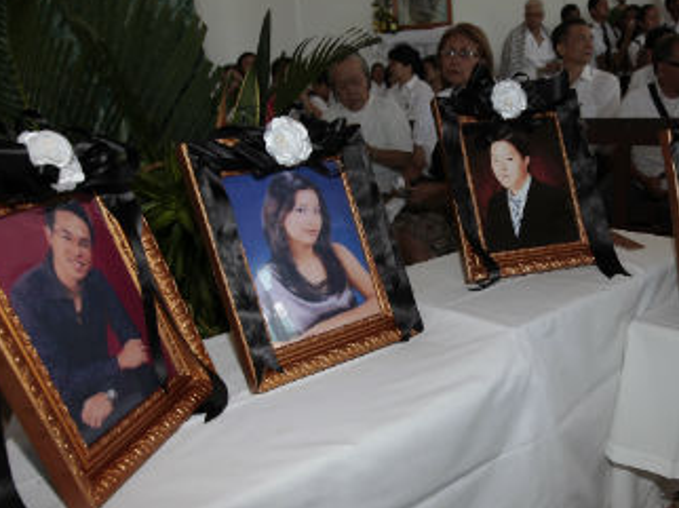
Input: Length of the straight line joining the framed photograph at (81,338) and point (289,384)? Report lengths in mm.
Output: 253
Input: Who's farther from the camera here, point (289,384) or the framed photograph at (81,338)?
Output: point (289,384)
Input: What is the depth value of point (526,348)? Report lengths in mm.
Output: 1022
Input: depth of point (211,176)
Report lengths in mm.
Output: 896
